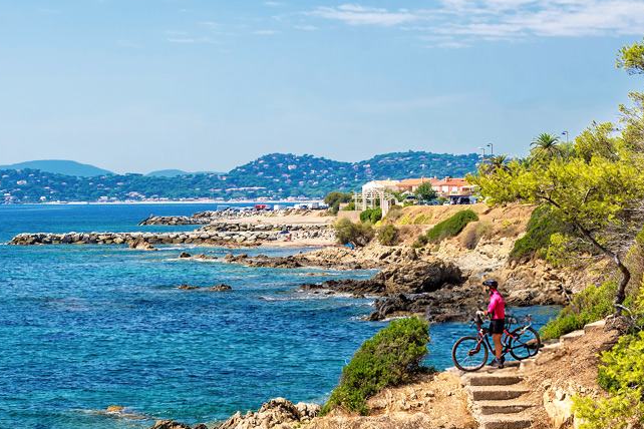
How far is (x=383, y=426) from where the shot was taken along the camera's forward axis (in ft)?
58.4

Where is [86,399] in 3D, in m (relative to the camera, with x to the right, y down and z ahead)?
(-9.63, 7.59, 35.49)

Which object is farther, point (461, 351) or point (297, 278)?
point (297, 278)

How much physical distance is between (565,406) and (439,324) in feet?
112

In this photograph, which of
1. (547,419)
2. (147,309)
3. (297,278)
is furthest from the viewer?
(297,278)

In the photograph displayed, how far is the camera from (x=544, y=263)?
67178mm

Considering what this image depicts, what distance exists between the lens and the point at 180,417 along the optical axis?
32.7m

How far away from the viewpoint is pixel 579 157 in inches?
1159

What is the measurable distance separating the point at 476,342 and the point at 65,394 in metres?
21.4

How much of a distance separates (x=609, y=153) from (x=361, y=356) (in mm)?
13341

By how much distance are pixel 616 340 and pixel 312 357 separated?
2565 cm

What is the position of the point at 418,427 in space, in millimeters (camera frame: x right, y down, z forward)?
(1853, 4190, 17723)

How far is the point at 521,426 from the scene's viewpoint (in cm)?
1784

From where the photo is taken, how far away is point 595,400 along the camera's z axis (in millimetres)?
16719

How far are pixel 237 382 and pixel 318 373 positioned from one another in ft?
12.7

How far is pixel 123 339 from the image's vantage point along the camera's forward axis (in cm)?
4896

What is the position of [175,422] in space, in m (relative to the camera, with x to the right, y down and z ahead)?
(-4.93, 6.98, 29.30)

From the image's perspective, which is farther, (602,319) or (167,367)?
(167,367)

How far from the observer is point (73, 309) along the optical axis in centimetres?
6094

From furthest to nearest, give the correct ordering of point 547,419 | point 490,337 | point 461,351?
1. point 461,351
2. point 490,337
3. point 547,419

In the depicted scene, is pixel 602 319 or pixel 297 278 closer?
pixel 602 319

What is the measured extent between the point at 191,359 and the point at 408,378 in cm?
2461

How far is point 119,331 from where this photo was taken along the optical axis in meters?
51.6
